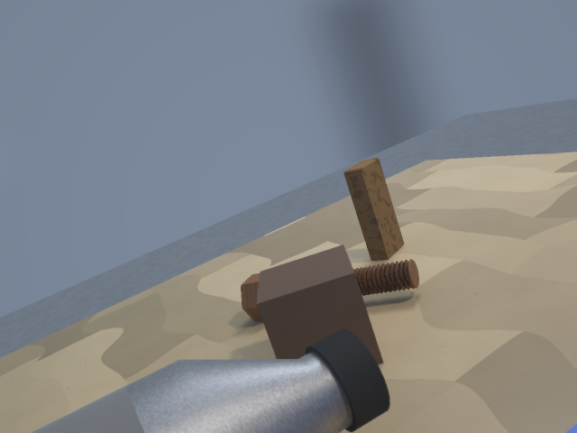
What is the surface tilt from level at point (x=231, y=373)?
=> 30°.
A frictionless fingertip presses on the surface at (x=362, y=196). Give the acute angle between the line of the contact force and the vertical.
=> 90°.
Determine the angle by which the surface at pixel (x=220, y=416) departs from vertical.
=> 40°.
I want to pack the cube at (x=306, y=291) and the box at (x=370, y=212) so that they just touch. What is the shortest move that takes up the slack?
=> 3 inches.
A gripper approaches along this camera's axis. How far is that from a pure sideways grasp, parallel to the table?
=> 12°.
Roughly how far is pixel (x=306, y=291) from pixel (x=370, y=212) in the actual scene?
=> 5 inches.
